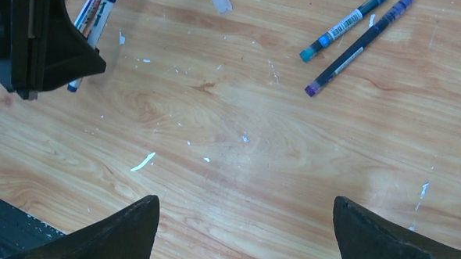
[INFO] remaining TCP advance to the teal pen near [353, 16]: 0.177 m
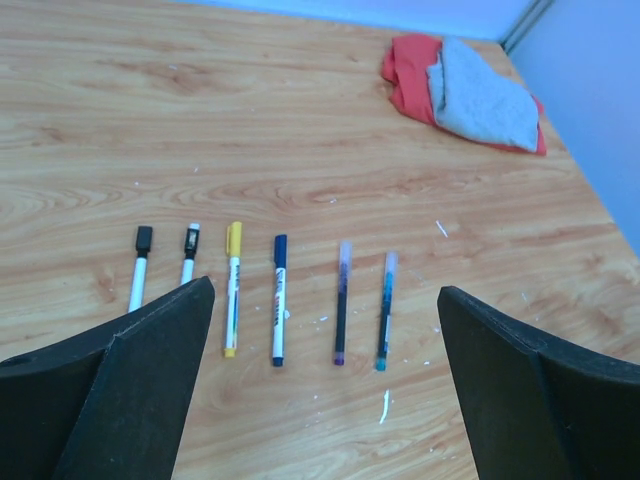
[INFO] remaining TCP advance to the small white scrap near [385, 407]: 0.044 m
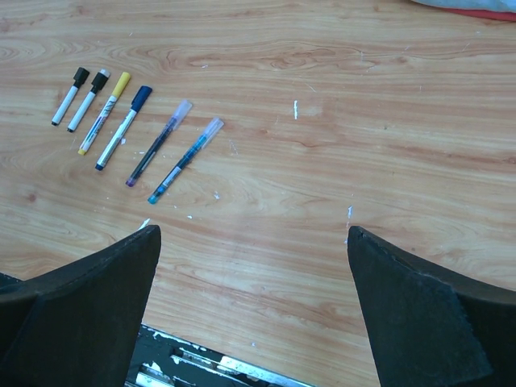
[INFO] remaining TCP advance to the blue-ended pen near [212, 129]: 0.248 m
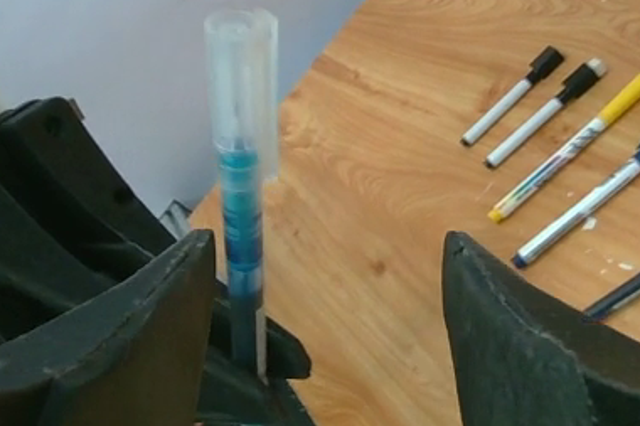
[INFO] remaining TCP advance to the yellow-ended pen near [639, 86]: 0.238 m
